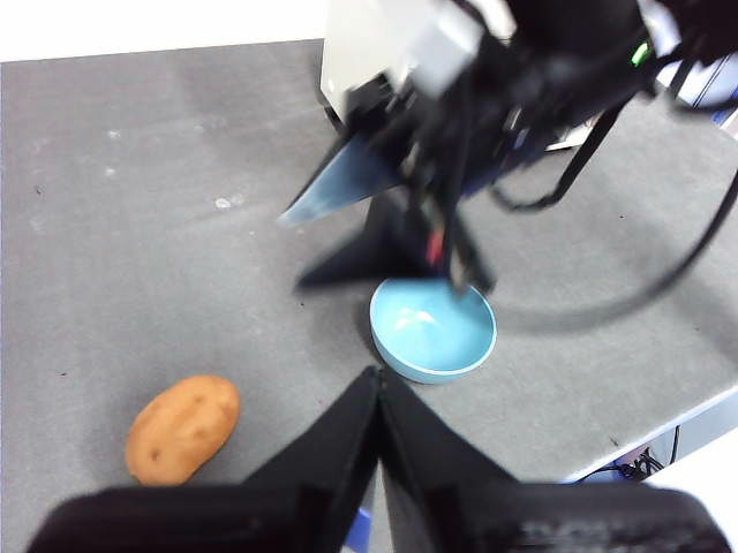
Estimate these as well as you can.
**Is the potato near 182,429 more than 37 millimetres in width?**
yes

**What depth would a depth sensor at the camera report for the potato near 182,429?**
Maybe 384 millimetres.

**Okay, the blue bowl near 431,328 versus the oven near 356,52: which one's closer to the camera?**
The blue bowl is in front.

